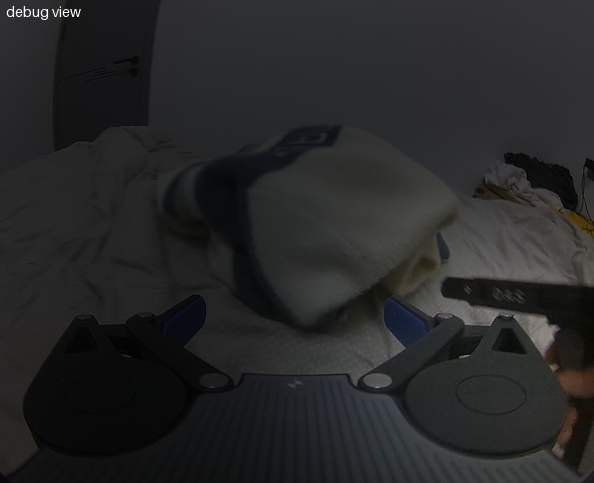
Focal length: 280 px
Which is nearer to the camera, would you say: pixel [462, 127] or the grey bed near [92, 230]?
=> the grey bed near [92, 230]
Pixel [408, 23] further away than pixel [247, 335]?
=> yes
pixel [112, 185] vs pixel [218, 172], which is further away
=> pixel [112, 185]
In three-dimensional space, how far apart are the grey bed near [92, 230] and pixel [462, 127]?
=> 128.2 centimeters
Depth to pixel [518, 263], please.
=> 37.3 centimeters
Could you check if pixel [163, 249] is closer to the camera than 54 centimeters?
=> yes
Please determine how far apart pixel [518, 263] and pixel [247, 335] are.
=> 47.3 centimeters
